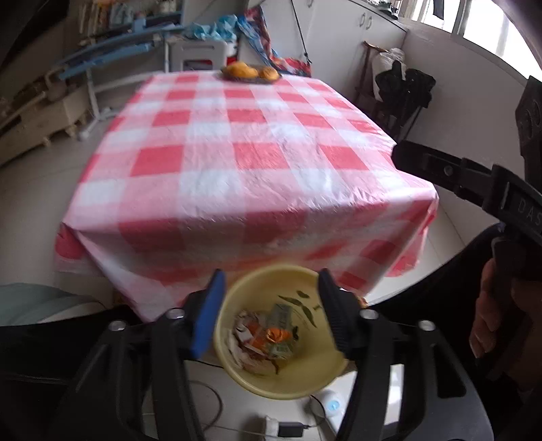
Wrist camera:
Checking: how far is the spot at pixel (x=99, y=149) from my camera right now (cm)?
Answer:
19.1 cm
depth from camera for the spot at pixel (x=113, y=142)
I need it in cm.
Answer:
20.2 cm
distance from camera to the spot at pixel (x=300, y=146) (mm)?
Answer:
253 mm
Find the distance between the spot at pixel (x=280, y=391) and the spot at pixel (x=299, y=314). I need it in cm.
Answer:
23.1 cm
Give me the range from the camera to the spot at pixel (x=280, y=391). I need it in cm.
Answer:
22.7 cm
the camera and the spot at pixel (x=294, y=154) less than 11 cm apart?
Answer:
nope
